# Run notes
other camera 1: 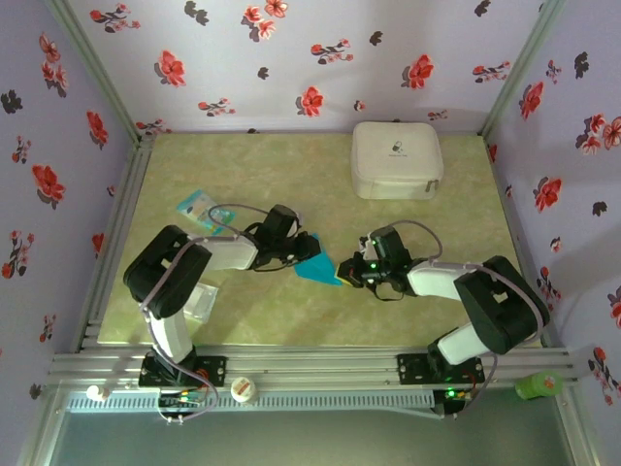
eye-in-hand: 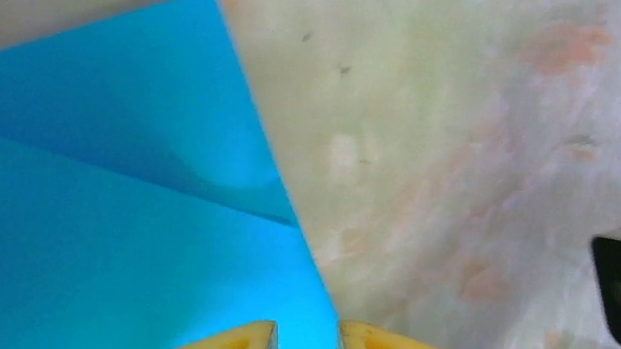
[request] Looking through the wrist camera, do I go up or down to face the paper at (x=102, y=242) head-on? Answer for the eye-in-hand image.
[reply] up
